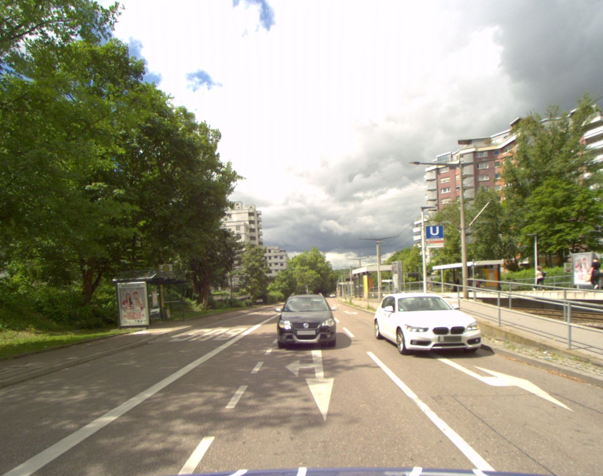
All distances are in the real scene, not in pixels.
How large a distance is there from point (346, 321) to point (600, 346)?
1181 centimetres

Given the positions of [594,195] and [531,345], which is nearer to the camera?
[531,345]

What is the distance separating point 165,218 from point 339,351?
13.3 metres

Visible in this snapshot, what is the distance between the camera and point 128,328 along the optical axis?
15222 millimetres

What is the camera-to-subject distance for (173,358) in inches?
346

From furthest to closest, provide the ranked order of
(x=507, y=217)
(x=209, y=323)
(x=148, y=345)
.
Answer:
(x=507, y=217) > (x=209, y=323) > (x=148, y=345)

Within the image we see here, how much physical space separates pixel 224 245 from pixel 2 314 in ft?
78.2

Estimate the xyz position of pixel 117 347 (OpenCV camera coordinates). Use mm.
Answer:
(-5919, 3534, 10481)

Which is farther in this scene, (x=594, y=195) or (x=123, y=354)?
(x=594, y=195)

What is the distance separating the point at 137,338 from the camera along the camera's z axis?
1278cm

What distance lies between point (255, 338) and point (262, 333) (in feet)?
4.47

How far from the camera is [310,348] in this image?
372 inches

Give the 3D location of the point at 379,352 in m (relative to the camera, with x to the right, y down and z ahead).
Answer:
(2.04, 3.02, 8.56)

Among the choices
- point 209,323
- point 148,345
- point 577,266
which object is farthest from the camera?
point 577,266

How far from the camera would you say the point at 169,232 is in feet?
67.3

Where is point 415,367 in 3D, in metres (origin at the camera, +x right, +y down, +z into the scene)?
(2.37, 2.71, 6.72)

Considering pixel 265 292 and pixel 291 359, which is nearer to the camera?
pixel 291 359

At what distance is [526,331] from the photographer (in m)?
8.33

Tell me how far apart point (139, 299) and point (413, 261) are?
71368 millimetres

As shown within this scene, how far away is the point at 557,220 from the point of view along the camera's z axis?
151 ft

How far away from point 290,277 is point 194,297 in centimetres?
3724

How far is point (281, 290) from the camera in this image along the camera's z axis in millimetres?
74376

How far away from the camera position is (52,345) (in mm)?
11561
